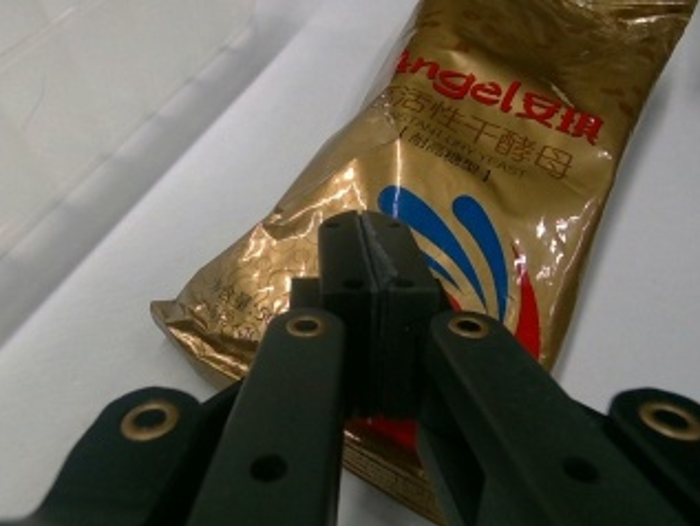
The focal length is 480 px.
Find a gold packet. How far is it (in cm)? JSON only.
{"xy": [475, 188], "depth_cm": 11.5}
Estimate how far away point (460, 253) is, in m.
0.107
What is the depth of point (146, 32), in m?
0.160
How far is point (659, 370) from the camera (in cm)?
12.2
